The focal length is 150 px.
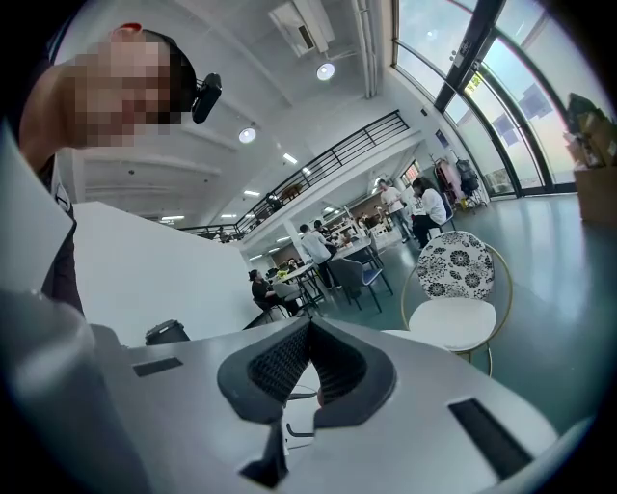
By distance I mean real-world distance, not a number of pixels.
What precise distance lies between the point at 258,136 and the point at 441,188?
20.789ft

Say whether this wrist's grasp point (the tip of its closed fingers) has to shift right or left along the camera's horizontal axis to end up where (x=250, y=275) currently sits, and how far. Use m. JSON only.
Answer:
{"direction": "left", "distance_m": 1.177}

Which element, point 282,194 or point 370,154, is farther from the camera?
point 282,194

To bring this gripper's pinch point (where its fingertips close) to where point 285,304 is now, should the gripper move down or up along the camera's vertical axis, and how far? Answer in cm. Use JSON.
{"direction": "down", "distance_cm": 109.2}

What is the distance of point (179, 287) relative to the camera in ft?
6.74

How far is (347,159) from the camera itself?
4.29 meters

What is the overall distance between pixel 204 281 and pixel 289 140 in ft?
18.11

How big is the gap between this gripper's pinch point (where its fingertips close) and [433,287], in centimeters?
87.2

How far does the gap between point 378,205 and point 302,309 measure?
6835mm

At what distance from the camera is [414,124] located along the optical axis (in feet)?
9.87

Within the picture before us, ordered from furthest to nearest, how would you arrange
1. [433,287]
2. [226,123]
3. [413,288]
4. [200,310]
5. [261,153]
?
[261,153]
[226,123]
[200,310]
[413,288]
[433,287]

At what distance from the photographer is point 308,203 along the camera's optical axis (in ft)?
15.46

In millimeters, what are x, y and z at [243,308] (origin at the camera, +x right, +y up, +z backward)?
(-1557, -1468, -3098)

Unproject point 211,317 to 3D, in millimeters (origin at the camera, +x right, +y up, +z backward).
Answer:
(-1852, -1362, -2283)

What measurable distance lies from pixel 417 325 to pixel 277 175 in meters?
7.92

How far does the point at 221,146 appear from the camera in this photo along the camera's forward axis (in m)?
4.43

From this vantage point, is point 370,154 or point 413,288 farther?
point 370,154

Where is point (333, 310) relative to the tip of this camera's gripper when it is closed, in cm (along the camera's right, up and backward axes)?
(37.9, -97.6, -209.5)

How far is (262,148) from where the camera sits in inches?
198.89

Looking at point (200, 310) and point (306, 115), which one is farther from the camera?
point (306, 115)

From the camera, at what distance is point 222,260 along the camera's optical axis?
3.31 metres

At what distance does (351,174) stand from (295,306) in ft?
12.98

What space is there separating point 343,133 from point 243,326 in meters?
6.34

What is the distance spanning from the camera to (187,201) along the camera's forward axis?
5.67m

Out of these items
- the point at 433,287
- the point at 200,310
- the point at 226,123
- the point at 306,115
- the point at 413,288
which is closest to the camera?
the point at 433,287

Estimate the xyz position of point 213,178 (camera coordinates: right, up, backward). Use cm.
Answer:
(-436.8, 307.8, -557.0)

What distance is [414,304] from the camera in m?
1.31
